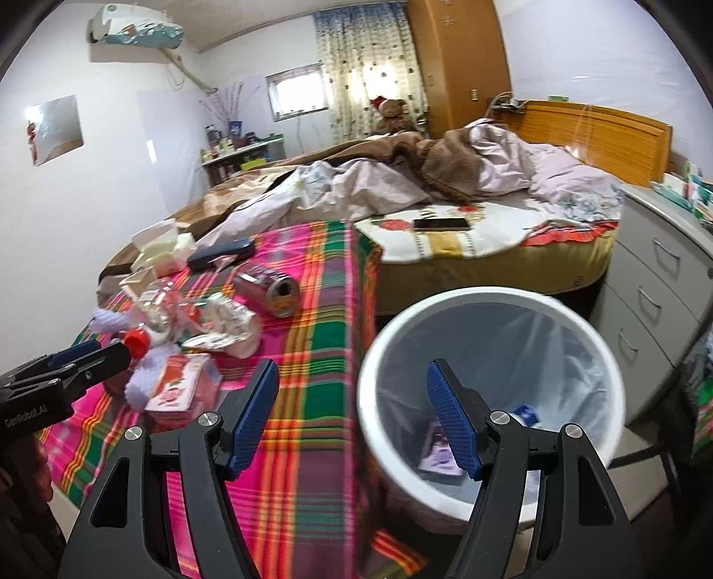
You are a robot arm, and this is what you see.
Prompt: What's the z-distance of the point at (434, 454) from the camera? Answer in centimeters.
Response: Around 26.4 cm.

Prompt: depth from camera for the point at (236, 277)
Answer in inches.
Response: Somewhere near 12.6 in.

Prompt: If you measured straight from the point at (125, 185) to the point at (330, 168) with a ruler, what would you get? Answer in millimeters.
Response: Roughly 1520 mm in a straight line.

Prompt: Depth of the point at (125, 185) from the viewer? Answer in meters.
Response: I'd estimate 1.259 m.

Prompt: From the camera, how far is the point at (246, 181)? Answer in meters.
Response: That's 1.434 m.

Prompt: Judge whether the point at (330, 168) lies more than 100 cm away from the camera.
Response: No

